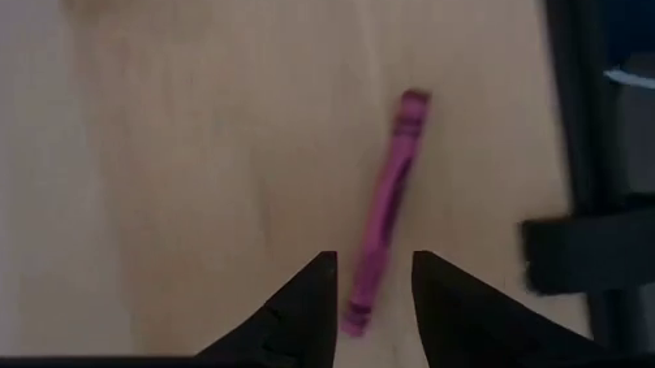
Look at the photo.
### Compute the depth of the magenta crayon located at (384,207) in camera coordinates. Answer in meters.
0.138 m

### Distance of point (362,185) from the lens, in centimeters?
14.2 cm

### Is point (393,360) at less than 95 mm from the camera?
no

